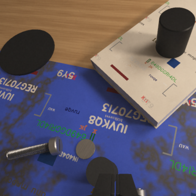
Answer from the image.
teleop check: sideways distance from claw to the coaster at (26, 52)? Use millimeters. Left 160 mm
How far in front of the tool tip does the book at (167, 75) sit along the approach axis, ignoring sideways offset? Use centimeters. 11 cm
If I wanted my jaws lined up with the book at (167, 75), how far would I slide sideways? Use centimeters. Right 7 cm
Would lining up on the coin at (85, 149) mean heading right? No
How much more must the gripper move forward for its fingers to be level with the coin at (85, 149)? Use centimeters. 10 cm
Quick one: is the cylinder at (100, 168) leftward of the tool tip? Yes
